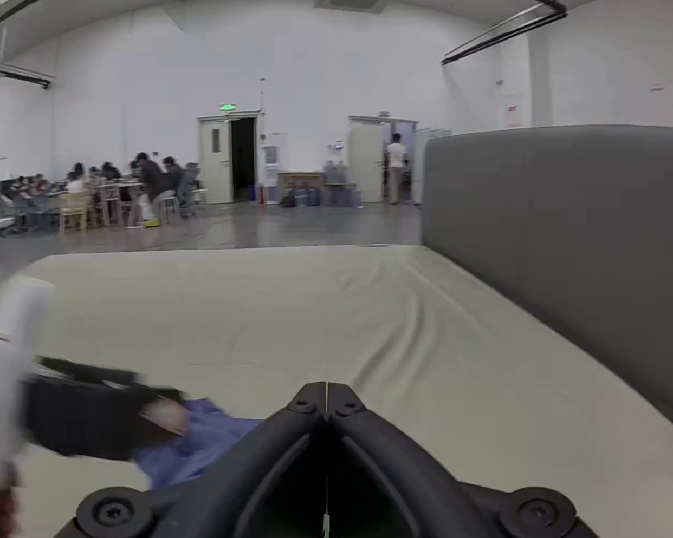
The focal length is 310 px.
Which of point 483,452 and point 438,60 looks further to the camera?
point 438,60

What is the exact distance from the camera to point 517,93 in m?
6.406

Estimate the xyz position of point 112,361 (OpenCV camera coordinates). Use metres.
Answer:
(-0.458, 0.195, 0.508)

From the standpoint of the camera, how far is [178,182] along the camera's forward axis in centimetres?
467.6

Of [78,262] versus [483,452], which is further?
[78,262]

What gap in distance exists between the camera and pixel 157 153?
625.0cm

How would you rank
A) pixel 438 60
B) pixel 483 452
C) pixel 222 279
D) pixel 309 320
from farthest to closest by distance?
pixel 438 60
pixel 222 279
pixel 309 320
pixel 483 452

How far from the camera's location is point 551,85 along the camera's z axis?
5.847 metres

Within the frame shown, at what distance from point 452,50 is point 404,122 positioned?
2.647 meters

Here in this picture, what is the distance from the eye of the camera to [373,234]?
434.3cm

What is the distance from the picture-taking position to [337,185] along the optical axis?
262.88 inches

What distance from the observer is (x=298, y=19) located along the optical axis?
18.849 feet

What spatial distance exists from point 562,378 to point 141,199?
17.454 feet

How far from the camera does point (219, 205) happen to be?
21.863 feet

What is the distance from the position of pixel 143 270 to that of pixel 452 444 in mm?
1148

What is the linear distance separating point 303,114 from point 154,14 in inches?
191.74

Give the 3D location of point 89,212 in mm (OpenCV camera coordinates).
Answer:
(-4433, -991, 4312)

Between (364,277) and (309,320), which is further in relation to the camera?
(364,277)

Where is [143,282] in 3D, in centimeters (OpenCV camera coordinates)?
(-65.4, 5.1, 91.6)

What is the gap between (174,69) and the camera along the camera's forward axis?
5.641 metres

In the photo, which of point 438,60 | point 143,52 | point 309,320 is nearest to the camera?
point 309,320

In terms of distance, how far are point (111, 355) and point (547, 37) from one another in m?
10.074

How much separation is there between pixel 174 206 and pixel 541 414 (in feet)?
18.003
